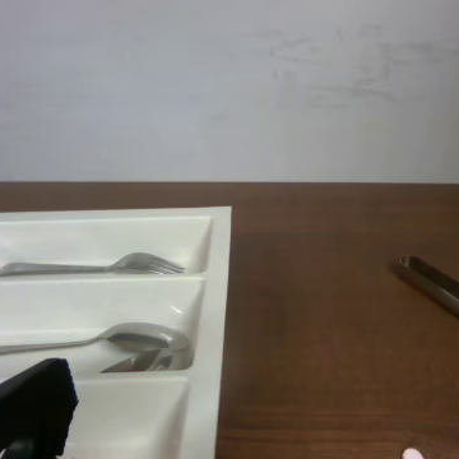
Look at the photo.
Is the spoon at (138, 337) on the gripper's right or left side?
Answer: left
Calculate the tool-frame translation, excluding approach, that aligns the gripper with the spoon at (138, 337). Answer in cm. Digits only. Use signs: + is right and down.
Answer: [-10.4, 14.5]
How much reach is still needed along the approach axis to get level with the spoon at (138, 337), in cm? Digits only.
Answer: 19.1
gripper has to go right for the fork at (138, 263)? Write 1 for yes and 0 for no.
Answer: 0
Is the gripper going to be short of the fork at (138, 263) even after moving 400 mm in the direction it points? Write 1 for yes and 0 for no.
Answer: 0
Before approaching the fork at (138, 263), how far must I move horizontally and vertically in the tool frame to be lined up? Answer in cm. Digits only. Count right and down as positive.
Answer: [-13.3, 13.8]
